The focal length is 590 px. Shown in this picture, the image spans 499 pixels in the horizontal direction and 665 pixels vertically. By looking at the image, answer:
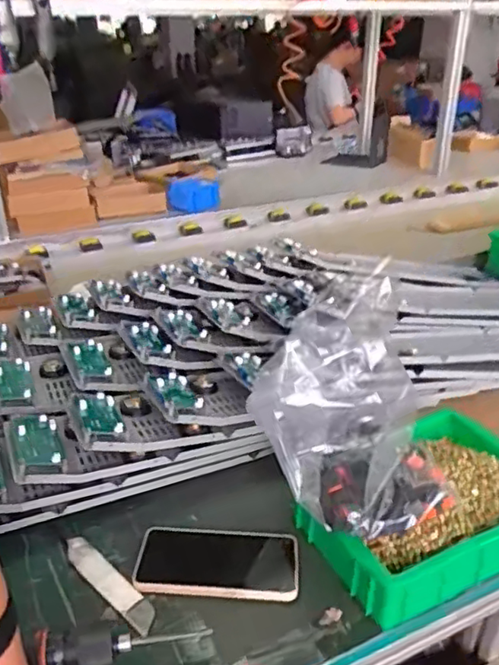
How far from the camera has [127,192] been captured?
1.602 metres

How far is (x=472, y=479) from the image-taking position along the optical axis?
60.9cm

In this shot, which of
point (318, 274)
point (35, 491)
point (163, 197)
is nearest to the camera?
point (35, 491)

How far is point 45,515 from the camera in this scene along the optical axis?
0.616 m

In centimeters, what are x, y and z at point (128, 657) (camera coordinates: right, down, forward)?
(-10.0, 26.8, 48.7)

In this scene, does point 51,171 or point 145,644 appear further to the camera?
point 51,171

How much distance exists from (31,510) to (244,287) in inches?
19.31

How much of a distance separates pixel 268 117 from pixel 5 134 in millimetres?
1329

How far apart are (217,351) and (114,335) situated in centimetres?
17.3

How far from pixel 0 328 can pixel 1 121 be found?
0.646 meters

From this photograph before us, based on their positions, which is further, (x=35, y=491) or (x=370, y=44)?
(x=370, y=44)

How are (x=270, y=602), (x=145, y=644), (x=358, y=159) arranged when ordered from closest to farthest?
(x=145, y=644) → (x=270, y=602) → (x=358, y=159)

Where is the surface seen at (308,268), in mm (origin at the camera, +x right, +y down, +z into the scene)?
(106, -116, 1064)

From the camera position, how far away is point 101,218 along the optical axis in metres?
1.576

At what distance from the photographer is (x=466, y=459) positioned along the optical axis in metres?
0.636

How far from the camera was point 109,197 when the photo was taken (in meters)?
1.585

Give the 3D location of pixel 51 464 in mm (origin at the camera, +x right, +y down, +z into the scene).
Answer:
(-208, 138, 615)

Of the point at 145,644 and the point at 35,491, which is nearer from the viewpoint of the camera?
the point at 145,644

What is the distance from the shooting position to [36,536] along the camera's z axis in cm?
61.4

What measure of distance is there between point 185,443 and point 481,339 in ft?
2.017

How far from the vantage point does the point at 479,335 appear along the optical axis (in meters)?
1.038

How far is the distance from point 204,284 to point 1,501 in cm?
46.8

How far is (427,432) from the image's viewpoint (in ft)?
2.296
